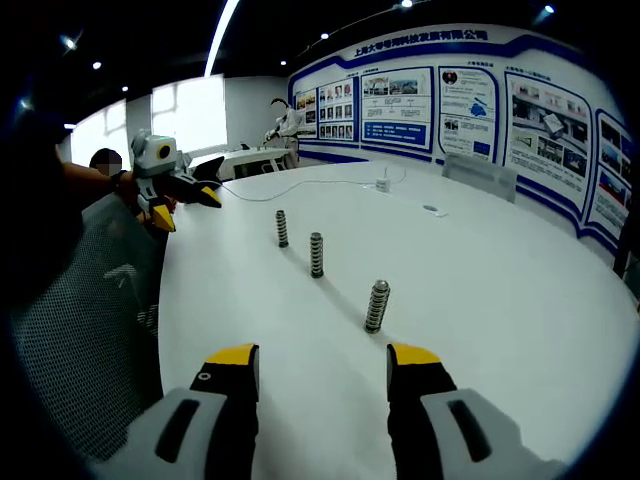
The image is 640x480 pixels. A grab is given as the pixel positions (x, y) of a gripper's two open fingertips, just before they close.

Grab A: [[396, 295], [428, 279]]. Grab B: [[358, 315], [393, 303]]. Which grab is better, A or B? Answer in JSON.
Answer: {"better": "B", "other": "misses"}

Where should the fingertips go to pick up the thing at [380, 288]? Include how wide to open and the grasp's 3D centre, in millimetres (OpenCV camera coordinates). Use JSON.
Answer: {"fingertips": [[356, 305], [395, 313]], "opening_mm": 37, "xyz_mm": [47, 57, 182]}

